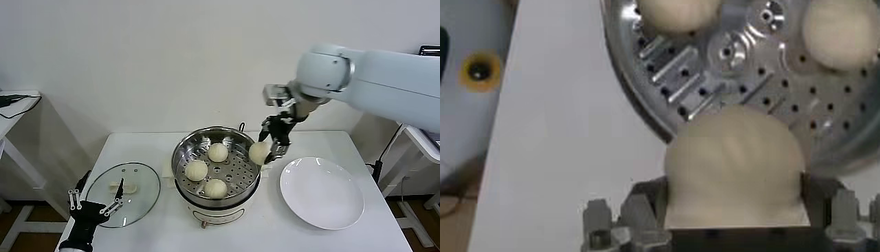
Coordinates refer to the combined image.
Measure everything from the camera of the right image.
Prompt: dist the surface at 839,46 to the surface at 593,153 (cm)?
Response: Roughly 30.2 cm.

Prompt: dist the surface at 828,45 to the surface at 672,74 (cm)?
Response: Roughly 14.1 cm.

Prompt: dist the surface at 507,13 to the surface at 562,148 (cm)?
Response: Roughly 66.1 cm.

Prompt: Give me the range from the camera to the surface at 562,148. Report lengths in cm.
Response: 54.6 cm or so.

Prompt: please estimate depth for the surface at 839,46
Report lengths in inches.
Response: I'd estimate 15.0 in.

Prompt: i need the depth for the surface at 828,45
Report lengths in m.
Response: It's 0.387 m away.

